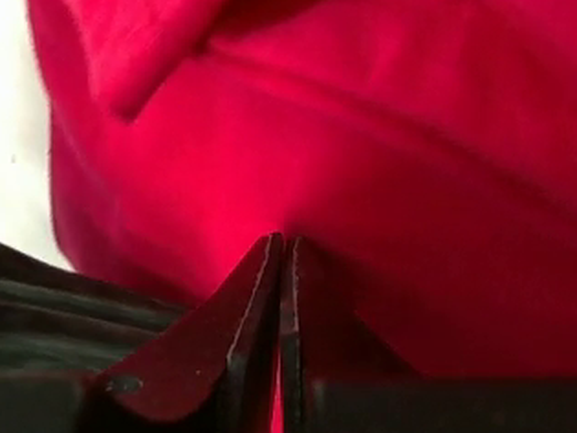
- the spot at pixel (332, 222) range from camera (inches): 5.4
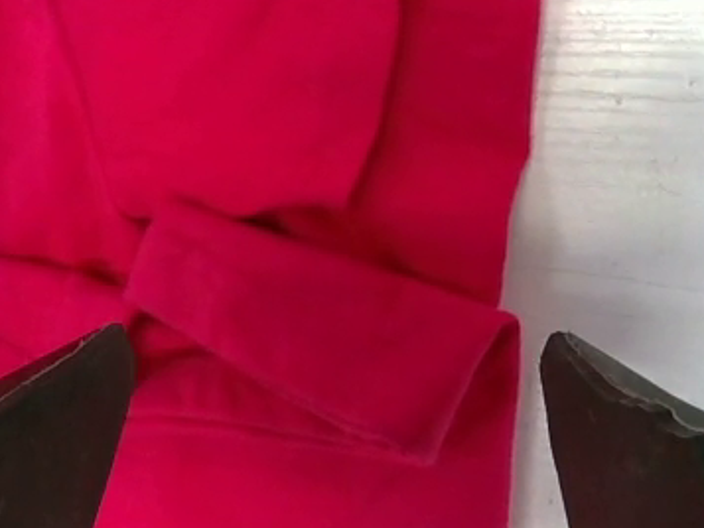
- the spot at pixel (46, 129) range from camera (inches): 9.3
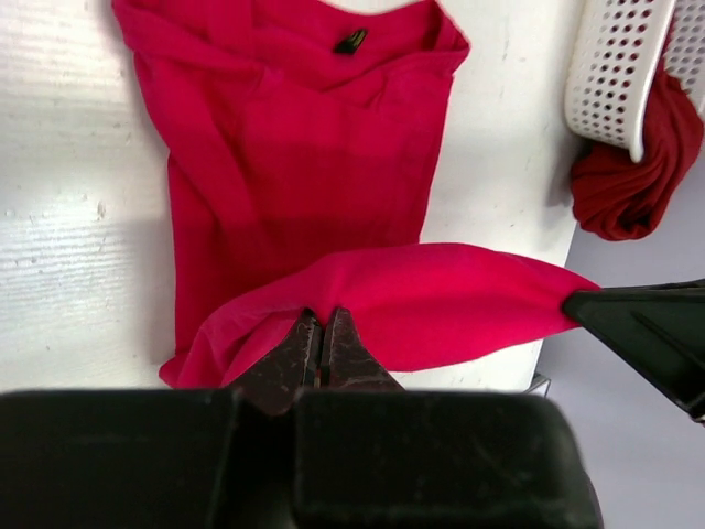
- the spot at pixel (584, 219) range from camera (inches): 19.6
